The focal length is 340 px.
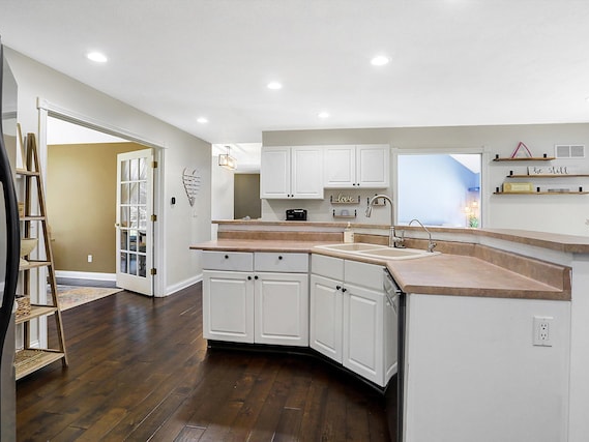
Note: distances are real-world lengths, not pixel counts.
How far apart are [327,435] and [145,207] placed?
12.9ft

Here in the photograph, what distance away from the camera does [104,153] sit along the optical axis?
5.57 metres

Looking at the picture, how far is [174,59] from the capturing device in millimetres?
2732

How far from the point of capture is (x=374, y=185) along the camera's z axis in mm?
4803

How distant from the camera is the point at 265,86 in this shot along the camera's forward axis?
333 cm

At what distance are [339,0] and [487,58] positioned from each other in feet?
4.89

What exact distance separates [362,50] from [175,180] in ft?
10.7

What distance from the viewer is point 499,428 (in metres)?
1.25

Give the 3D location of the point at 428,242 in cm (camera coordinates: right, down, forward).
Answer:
(96, 16, 244)

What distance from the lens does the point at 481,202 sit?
16.1 ft

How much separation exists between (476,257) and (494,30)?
1.54 m

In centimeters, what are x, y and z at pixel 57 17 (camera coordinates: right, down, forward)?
(-149, -128, 214)

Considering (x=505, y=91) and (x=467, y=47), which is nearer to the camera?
(x=467, y=47)

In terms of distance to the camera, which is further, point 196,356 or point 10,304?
point 196,356

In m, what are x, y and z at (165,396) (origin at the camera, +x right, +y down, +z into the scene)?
(-0.79, 1.07, 2.08)

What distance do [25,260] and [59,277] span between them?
12.3 feet

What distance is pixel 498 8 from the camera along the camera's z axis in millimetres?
2053

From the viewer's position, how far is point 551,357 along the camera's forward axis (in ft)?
3.98

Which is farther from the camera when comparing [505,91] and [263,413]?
[505,91]

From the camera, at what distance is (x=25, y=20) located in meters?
2.16

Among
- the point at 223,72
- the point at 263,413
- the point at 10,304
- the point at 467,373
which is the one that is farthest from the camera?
the point at 223,72

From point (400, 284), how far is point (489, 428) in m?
0.60

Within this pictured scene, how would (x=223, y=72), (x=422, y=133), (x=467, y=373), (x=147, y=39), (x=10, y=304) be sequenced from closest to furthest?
1. (x=10, y=304)
2. (x=467, y=373)
3. (x=147, y=39)
4. (x=223, y=72)
5. (x=422, y=133)
